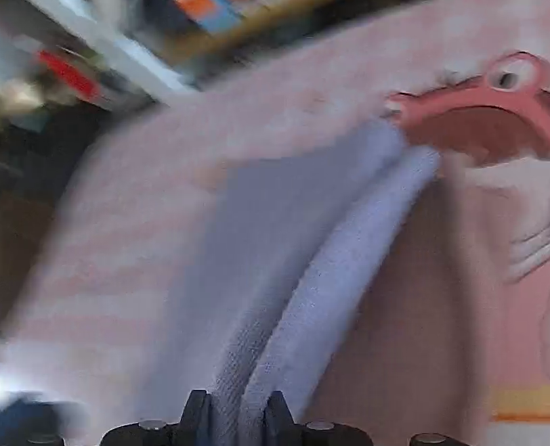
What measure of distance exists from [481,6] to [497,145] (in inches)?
5.83

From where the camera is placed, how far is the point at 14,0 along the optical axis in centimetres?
87.0

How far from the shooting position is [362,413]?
22.5 centimetres

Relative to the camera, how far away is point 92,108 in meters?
0.76

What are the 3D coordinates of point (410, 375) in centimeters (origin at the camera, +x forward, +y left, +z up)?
(22.1, -6.4, -6.9)

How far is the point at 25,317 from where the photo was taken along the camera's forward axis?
598mm

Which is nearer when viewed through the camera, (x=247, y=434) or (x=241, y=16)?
(x=247, y=434)

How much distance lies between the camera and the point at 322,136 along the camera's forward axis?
1.244 ft

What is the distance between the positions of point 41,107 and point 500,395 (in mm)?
841

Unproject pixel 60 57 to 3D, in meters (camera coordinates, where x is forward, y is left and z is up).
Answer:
(0.653, 0.299, 0.244)

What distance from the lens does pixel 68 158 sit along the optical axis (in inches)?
28.24

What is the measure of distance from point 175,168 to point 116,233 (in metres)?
0.10

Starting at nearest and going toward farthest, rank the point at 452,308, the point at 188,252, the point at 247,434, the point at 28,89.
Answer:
1. the point at 247,434
2. the point at 452,308
3. the point at 188,252
4. the point at 28,89

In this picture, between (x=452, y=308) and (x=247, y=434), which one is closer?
(x=247, y=434)

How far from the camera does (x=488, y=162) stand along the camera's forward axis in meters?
0.27

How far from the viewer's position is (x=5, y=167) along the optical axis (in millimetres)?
676

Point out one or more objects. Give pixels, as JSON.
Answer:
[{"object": "lilac garment", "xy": [290, 266]}]

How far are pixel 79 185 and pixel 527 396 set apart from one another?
0.67m
